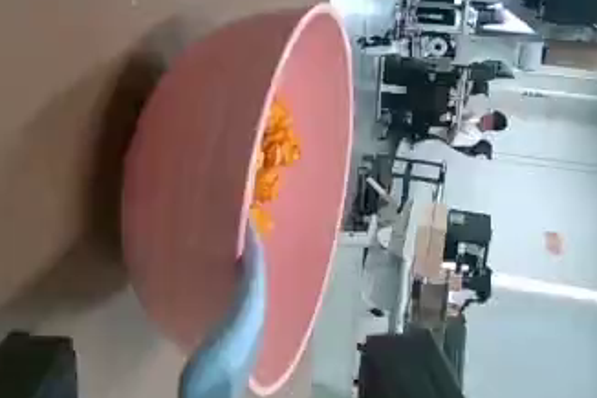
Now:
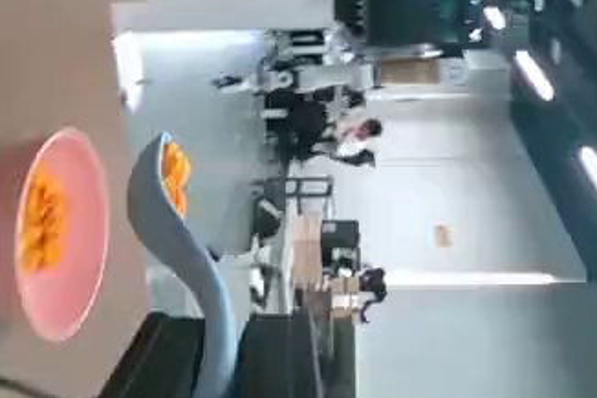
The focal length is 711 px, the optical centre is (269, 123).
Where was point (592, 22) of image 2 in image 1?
out of view
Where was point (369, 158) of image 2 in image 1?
[485, 150]
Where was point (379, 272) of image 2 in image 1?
[486, 273]
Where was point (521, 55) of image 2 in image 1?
out of view
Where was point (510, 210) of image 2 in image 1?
out of view
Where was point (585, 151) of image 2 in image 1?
out of view
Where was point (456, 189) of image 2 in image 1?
[576, 198]
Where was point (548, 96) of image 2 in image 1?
out of view
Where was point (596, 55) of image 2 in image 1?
out of view
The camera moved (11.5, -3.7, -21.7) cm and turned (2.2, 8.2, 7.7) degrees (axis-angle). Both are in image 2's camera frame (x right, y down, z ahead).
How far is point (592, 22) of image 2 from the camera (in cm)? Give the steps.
Same point in image 1: out of view, so can't triangulate
Depth ≈ 710.4 cm
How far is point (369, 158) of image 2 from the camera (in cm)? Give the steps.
Same point in image 1: (485, 150)
Lens distortion: small
Without the rotation = (485, 150) rotated by (-2.2, -8.2, -7.7) degrees = (382, 154)
Shift in x = 382 - 369 = 13 px
Pixels from centre = 382 - 269 = 113 px
Depth = (focal length · move right - pixels from centre · move ahead) / shift = (711 · 11.5 - 113 · (-21.7)) / 13 = (8176.5 - (-2452.1)) / 13 = 10628.6 / 13 = 817.6 cm
